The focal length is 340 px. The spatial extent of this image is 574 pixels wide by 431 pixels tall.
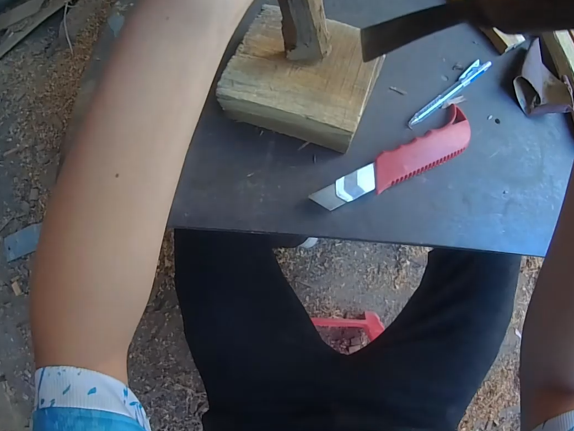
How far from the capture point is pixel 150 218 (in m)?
0.17

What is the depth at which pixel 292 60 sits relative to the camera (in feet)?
0.79

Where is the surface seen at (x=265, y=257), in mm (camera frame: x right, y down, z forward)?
(-29, 56, 454)

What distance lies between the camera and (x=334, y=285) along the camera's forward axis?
96.0 centimetres

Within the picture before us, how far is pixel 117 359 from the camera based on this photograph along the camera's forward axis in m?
0.19

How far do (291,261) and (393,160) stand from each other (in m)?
0.72

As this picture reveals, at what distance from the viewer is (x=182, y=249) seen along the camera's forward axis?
18.25 inches

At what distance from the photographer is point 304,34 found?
0.690 feet

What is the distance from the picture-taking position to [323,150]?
0.27 m

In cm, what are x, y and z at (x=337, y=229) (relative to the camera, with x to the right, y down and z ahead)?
(3.9, 1.0, 26.1)

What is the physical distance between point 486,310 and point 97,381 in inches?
16.35

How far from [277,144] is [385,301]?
0.81 meters

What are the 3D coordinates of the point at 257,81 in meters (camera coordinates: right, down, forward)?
(-0.022, -0.100, 0.238)

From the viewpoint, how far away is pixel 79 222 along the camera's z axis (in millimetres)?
137

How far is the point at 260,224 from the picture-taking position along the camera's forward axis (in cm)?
26.2

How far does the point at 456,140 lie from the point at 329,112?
0.12m
